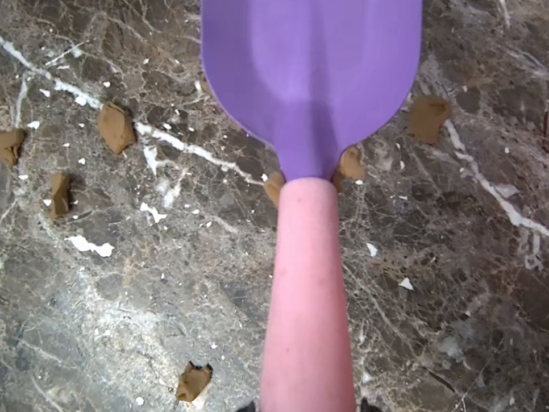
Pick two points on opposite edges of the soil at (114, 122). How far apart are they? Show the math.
Physical size ≈ 3.1 cm
Opposite edges: (103, 105), (130, 146)
Size in pixels = √((130 − 103)² + (146 − 105)²) = 49 px
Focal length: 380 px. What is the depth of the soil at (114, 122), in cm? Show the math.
Distance = focal length × physical size / size in pixels = 380 × 3.1 / 49 = 24.0 cm
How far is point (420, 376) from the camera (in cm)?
22.3
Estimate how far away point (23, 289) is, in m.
0.246
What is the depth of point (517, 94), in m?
0.247
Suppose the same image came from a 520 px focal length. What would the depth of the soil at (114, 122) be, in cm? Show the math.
Distance = focal length × physical size / size in pixels = 520 × 3.1 / 49 = 32.9 cm
